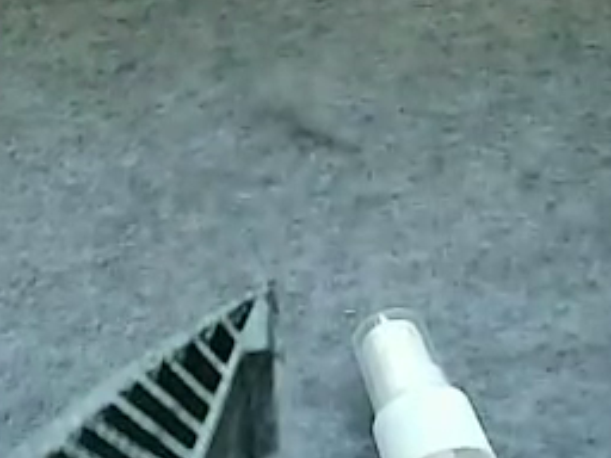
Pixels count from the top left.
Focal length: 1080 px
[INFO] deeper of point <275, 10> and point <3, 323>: Point <275, 10>.
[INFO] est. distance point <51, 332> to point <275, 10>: 0.140 metres.
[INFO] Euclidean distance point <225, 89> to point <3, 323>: 0.101 metres.
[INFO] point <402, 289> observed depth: 0.272 metres.
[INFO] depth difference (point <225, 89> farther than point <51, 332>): 0.056 metres.
